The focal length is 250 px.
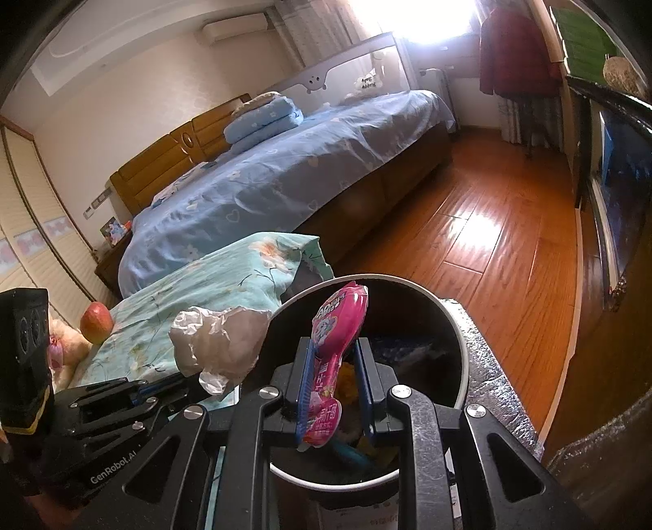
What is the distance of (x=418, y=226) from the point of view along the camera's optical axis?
1.04 meters

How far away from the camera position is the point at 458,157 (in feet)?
4.63

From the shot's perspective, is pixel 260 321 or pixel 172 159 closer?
pixel 260 321

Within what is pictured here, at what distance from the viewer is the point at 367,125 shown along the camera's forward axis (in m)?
0.84

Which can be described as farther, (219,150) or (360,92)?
(219,150)

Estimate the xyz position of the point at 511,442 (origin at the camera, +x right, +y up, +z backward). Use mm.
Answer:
(53, -47, -47)

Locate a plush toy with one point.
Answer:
(65, 347)

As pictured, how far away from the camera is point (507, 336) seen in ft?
1.82

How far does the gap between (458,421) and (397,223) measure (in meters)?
1.11

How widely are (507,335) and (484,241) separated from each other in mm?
419

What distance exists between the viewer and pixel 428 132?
109.7 cm

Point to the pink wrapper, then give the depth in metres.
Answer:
(336, 326), 0.123 metres

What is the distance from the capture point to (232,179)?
641mm

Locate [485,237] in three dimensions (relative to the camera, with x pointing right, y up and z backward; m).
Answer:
(0.605, 0.165, -0.845)

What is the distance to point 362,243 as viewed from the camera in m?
1.08

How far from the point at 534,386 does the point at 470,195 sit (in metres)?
0.97

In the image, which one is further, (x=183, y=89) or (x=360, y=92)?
(x=183, y=89)

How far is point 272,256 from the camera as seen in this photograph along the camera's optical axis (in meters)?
0.37

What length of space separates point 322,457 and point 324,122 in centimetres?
98.4
